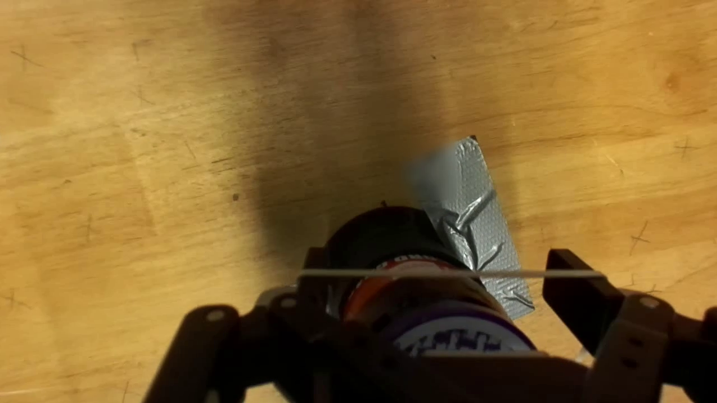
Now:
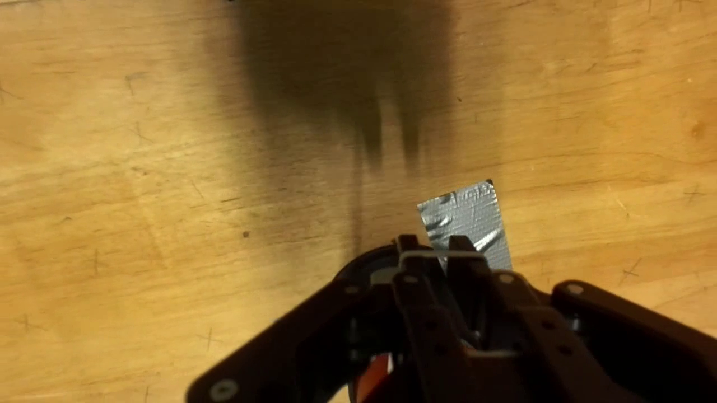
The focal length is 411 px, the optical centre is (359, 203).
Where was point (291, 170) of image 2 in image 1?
[279, 129]
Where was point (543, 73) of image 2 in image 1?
[509, 31]
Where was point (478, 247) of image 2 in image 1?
[470, 209]
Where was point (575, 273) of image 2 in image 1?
[579, 239]
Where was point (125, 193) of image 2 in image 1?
[123, 155]
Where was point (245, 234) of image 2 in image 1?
[235, 197]
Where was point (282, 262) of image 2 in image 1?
[270, 227]
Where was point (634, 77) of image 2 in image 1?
[597, 32]
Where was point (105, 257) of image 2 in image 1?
[97, 223]
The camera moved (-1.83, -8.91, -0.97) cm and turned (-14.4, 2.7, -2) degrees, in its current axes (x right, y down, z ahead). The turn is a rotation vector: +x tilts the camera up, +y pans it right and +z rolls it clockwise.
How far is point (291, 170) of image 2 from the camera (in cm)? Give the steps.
Match in image 1: (279, 129)
Lens distortion: small
With the camera's turn undone = (279, 129) rotated by (14.4, -2.7, 2) degrees = (256, 10)
Disparity in y = 10 - 170 = -160 px
Pixels from centre = 10 - 203 = -193 px
Depth = (focal length × move down - pixels from centre × move ahead) / disparity = (411 × (-8.91) - (-193) × (-0.97)) / (-160) = (-3662.01 - 187.21) / (-160) = -3849.22 / (-160) = 24.1 cm
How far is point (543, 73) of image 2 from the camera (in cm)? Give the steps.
Match in image 1: (509, 31)
Lens distortion: small
With the camera's turn undone = (509, 31) rotated by (14.4, -2.7, 2) degrees = (517, -97)
Disparity in y = -97 - 73 = -170 px
Pixels from centre = -97 - 203 = -300 px
Depth = (focal length × move down - pixels from centre × move ahead) / disparity = (411 × (-8.91) - (-300) × (-0.97)) / (-170) = (-3662.01 - 291) / (-170) = -3953.01 / (-170) = 23.3 cm
